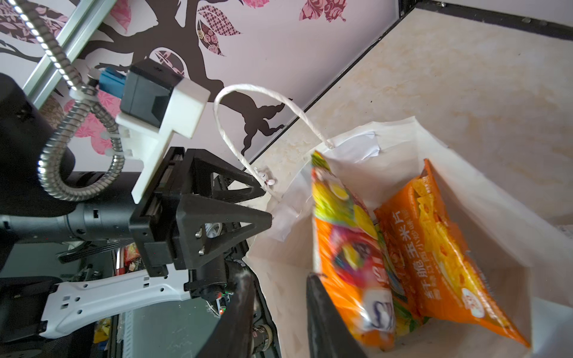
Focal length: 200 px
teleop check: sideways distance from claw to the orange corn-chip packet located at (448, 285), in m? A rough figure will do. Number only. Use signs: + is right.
0.15
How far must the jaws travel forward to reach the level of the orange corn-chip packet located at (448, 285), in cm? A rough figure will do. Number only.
5
